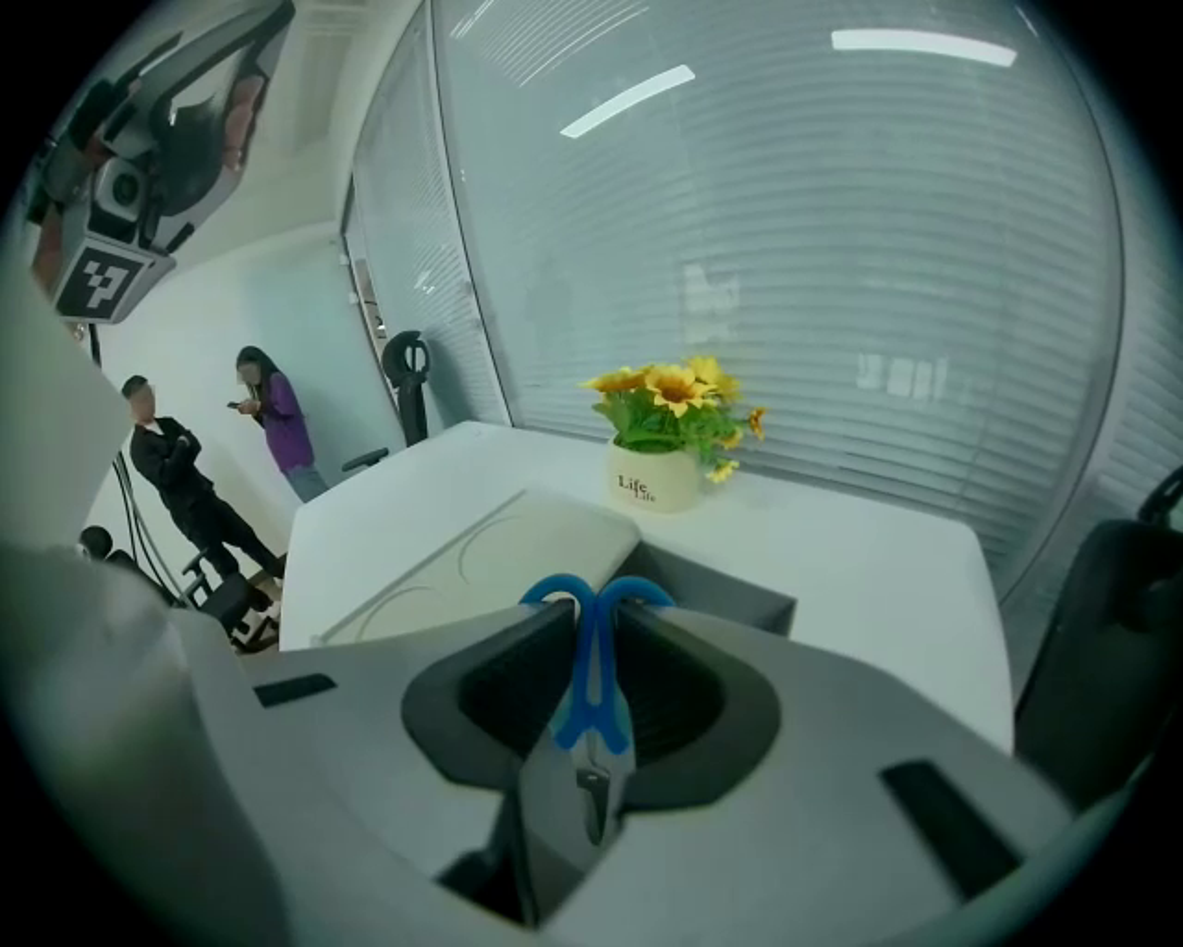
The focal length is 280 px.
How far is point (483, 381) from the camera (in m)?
0.725
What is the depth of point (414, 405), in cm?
76.5
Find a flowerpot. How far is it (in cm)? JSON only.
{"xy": [655, 481], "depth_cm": 30.5}
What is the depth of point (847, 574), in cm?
19.8
